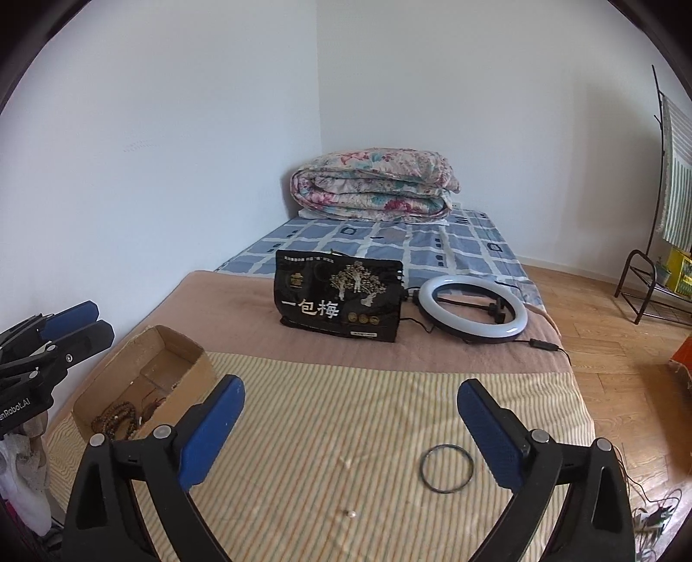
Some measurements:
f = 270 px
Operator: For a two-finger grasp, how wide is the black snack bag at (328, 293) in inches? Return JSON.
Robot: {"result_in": 5.9}
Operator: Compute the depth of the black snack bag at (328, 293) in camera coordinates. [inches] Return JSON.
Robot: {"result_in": 18.8}
